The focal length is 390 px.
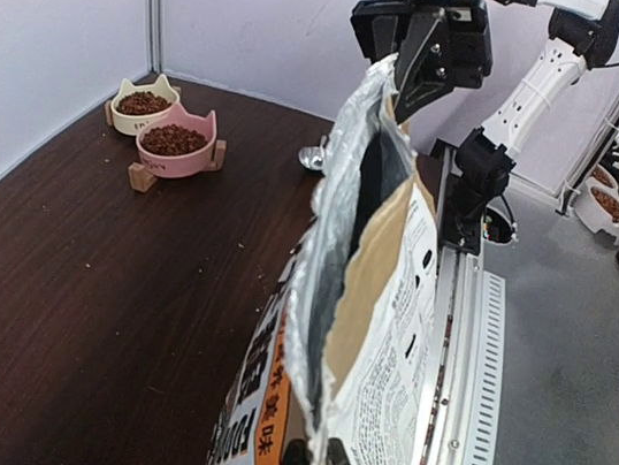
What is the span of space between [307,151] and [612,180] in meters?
0.81

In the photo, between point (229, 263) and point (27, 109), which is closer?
point (229, 263)

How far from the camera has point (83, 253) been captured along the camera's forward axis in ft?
1.49

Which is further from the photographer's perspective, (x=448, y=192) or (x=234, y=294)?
(x=448, y=192)

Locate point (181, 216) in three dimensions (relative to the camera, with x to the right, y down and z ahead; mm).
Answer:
(-181, -23, 526)

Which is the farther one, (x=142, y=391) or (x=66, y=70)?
(x=66, y=70)

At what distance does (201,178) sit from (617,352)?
2.414 feet

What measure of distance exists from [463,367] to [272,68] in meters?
0.70

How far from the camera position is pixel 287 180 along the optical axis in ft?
2.03

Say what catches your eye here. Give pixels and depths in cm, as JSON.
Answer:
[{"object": "pink cat-eared bowl", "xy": [193, 161], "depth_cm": 55.1}, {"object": "cream cat-eared bowl", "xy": [122, 90], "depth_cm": 63.8}]

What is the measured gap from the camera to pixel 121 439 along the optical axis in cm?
31.0

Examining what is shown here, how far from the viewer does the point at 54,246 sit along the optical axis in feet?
1.48

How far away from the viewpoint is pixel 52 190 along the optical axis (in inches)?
20.51

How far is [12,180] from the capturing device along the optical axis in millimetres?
524

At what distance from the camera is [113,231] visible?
1.596 feet

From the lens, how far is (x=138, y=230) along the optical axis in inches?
19.49

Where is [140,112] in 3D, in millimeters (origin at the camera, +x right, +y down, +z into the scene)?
(-301, -219, 630)

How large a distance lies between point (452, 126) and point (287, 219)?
44.2 cm
